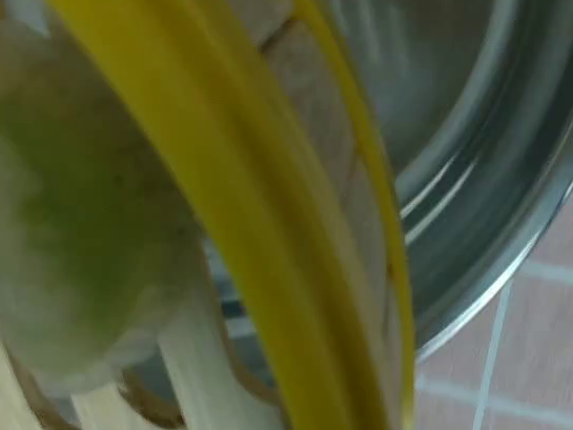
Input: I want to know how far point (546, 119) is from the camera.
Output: The depth of point (546, 119) is 9.7 in.
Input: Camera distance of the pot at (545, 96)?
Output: The pot at (545, 96) lies at roughly 9.8 in from the camera.
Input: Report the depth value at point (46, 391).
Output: Relative to the camera, point (46, 391) sits at a depth of 4.6 in.
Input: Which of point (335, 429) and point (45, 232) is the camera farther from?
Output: Of point (335, 429) and point (45, 232), the one sitting further away is point (45, 232).
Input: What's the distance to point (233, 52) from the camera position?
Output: The photo places point (233, 52) at a depth of 2.7 in.
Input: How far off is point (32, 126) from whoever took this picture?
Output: From the viewpoint of this photo, point (32, 126) is 4.1 in away.
